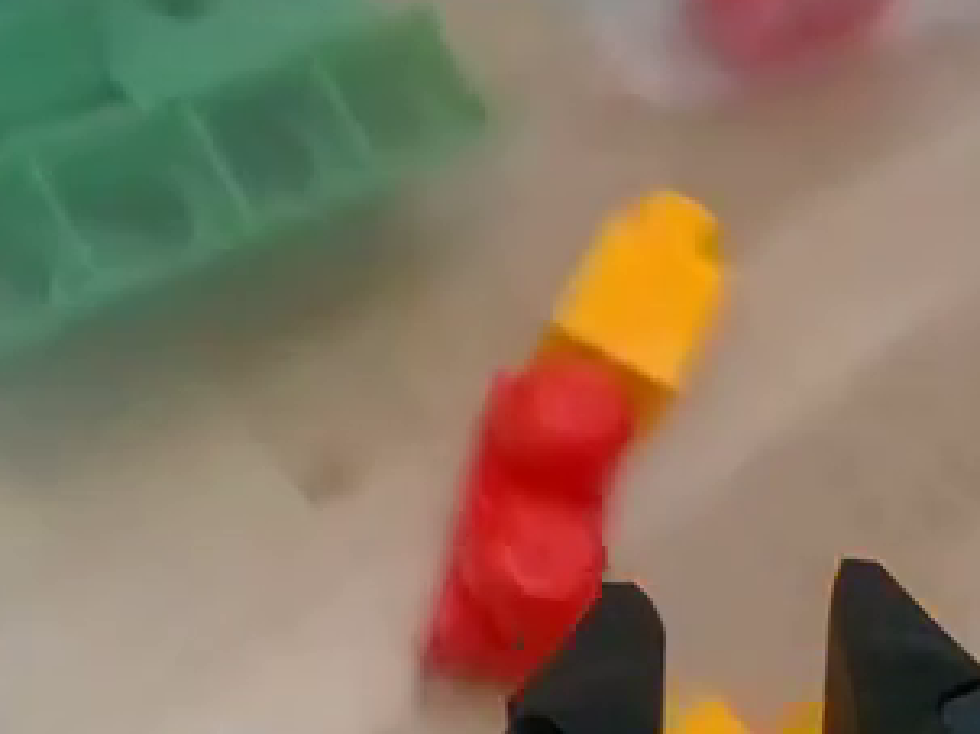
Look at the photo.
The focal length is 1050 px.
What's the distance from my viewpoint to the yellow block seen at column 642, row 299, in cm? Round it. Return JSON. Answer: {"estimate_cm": 23}
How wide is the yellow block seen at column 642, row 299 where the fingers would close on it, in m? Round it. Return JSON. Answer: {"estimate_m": 0.03}
